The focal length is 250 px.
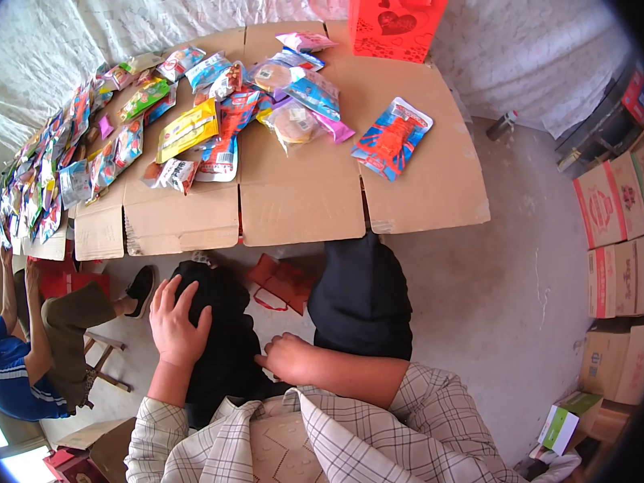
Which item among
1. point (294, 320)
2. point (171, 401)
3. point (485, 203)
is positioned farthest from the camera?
point (294, 320)

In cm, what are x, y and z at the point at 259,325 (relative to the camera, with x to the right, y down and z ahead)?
(-22.4, 30.8, 84.8)

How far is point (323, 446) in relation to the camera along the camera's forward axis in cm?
18.3

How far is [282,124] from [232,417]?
47.2cm

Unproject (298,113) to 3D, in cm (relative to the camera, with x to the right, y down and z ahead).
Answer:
(-4.2, -24.7, 43.2)

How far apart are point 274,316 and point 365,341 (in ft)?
1.84

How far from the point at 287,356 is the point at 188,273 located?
0.786 ft

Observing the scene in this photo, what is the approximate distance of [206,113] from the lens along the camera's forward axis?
406 mm

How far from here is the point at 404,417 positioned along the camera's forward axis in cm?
31.0

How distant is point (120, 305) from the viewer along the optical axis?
69.0 cm

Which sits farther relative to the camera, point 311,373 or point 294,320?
point 294,320

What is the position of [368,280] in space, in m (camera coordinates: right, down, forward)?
(0.072, 0.061, 0.376)

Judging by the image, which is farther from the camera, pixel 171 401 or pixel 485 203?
pixel 485 203

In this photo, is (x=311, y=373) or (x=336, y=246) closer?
(x=311, y=373)

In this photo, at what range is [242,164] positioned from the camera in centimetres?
42.7

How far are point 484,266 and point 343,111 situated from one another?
84.2cm

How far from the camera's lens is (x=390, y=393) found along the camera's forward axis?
319 millimetres

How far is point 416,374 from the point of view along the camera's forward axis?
33.4 cm

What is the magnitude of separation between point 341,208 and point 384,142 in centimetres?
15.8

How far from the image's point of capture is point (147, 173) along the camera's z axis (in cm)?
38.9

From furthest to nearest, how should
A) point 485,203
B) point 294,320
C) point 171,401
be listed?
point 294,320 → point 485,203 → point 171,401

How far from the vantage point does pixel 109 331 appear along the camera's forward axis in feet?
2.65

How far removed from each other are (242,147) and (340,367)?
0.42m
